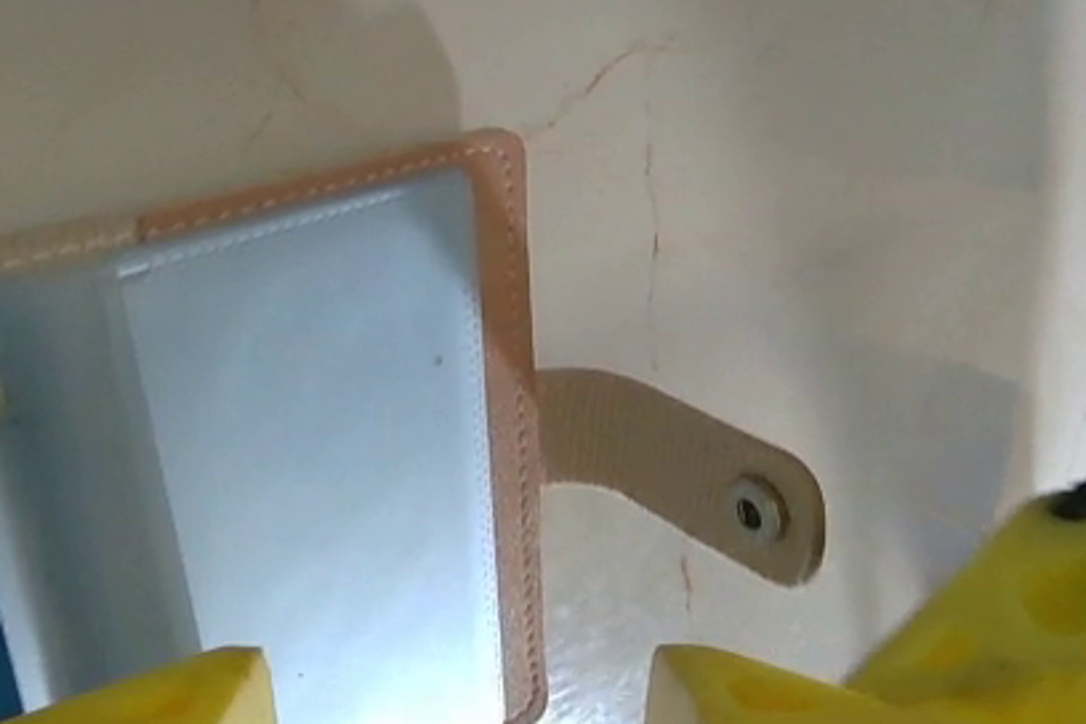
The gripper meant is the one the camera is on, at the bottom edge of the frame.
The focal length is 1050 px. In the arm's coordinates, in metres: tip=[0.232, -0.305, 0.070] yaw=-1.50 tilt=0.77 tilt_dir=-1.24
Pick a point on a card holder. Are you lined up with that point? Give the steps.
Card holder: pixel (256, 416)
Going straight down, the gripper lands at: (221, 543)
Error right in the picture ≈ 0.006 m
Error up in the picture ≈ 0.015 m
Picture right, in the arm's axes = (cos(yaw), sin(yaw)) = (cos(-1.50), sin(-1.50)) = (0.071, -0.997)
Picture up, in the arm's axes = (-sin(yaw), cos(yaw)) = (0.997, 0.071)
Move = error right * picture right + error up * picture up = 0.006 * (0.071, -0.997) + 0.015 * (0.997, 0.071) = (0.015, -0.005) m
Goal = tip + move = (0.232, -0.305) + (0.015, -0.005) = (0.247, -0.310) m
Distance to move = sqrt(0.015^2 + (-0.005)^2) = 0.016 m
Lined up (within 0.02 m)? 0.016 < 0.02, so yes
